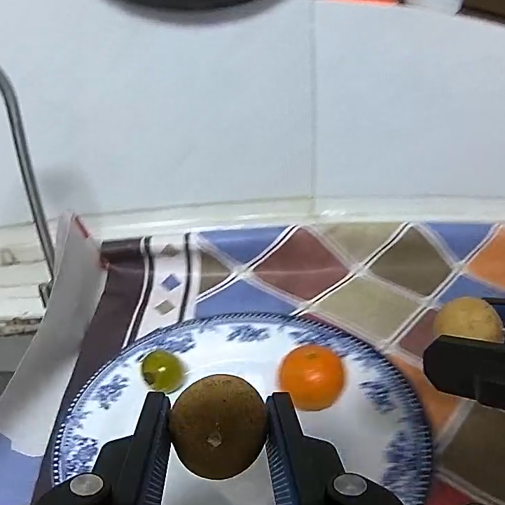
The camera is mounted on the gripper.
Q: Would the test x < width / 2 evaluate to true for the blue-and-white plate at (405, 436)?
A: no
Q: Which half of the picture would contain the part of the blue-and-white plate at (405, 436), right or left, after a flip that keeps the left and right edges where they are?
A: right
